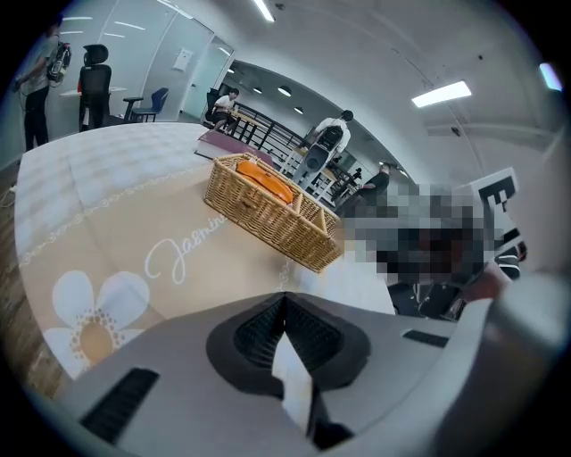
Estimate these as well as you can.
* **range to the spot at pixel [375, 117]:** 2.27 m
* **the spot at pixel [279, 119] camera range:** 3.54 m
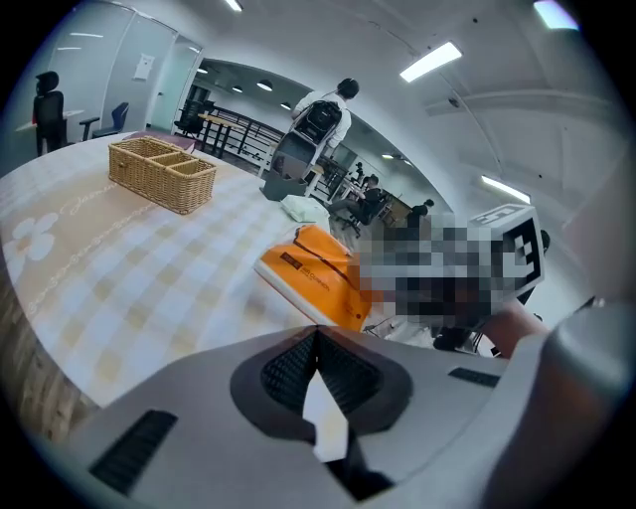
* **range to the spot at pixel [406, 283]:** 0.13 m
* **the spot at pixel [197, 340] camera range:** 0.14 m
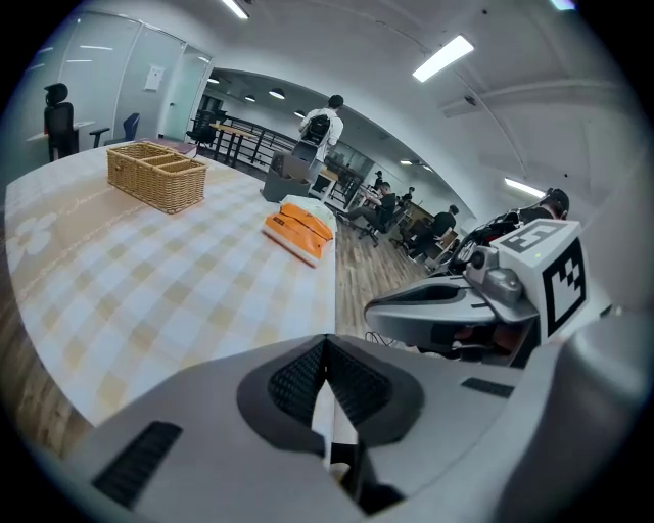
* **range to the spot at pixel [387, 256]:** 3.14 m
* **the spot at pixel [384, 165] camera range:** 3.80 m
